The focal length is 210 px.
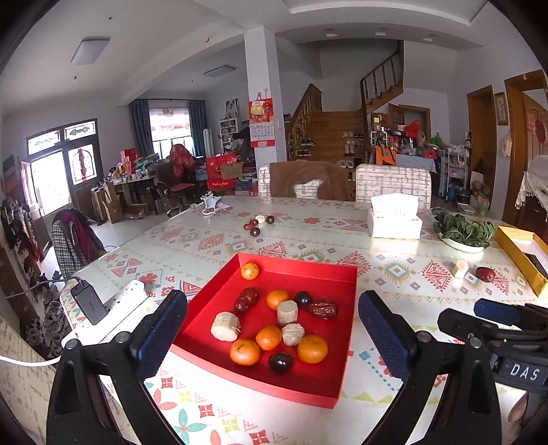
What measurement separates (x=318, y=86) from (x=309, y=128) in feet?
5.225

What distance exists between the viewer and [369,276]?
1.190 ft

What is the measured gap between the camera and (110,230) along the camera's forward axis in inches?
110.78

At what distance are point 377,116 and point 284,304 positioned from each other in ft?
10.297

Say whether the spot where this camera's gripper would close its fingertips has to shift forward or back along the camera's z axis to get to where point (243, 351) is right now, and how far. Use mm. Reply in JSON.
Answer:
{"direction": "forward", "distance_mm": 81}

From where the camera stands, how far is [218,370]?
0.636 feet

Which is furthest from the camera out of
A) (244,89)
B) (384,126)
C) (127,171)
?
(244,89)

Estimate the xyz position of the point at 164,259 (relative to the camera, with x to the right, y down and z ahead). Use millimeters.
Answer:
(-277, 74, 485)

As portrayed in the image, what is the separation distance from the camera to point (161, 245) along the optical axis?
1.838 ft

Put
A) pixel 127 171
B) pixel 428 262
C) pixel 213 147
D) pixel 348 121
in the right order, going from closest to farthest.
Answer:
pixel 428 262
pixel 127 171
pixel 348 121
pixel 213 147

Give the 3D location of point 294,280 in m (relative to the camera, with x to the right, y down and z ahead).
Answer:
(0.039, 0.091, 0.373)

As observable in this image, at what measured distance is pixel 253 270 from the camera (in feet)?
1.230

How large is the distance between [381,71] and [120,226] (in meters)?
6.232

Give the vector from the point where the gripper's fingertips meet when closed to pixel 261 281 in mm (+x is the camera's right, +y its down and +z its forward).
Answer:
(-21, 58, 247)

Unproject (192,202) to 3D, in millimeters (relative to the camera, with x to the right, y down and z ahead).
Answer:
(-1408, -499, 3462)

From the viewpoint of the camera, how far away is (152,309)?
0.319m

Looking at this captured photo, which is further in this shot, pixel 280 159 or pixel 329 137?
pixel 329 137

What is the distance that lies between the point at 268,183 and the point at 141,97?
5714mm

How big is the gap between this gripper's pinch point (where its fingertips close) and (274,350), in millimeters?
161

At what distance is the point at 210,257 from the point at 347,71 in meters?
5.513

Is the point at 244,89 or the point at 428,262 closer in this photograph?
the point at 428,262

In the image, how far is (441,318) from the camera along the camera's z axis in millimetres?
108

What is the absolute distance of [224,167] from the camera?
274.5cm

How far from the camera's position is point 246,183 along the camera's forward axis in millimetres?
2791

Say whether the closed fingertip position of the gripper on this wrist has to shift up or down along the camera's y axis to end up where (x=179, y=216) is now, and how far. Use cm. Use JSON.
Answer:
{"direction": "up", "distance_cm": 9.3}

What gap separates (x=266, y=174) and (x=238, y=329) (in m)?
0.933

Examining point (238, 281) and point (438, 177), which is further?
point (438, 177)
